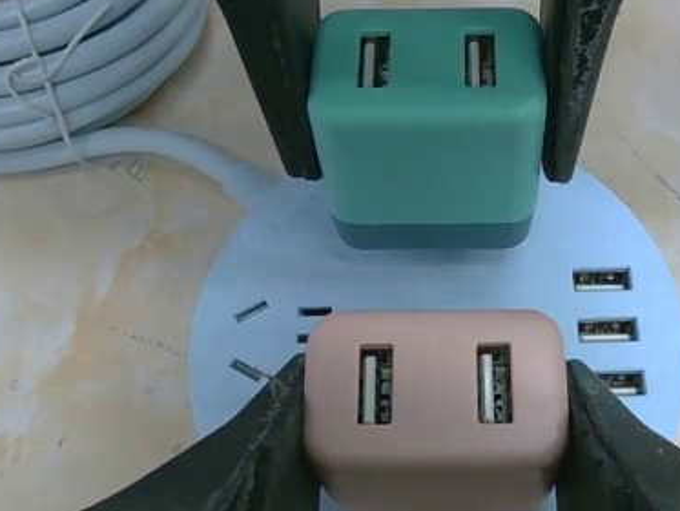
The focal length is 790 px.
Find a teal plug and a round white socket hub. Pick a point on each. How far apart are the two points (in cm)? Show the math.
Teal plug: pixel (429, 75), depth ≈ 13.0 cm
Round white socket hub: pixel (288, 276), depth ≈ 17.6 cm
Difference across the image ≈ 4.6 cm
Depth difference = 17.6 − 13.0 = 4.6 cm
Total distance = √(difference across the image² + depth difference²) = √(4.6² + 4.6²) = 6.5 cm
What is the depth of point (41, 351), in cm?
20.3
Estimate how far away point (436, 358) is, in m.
0.12
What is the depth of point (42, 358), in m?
0.20
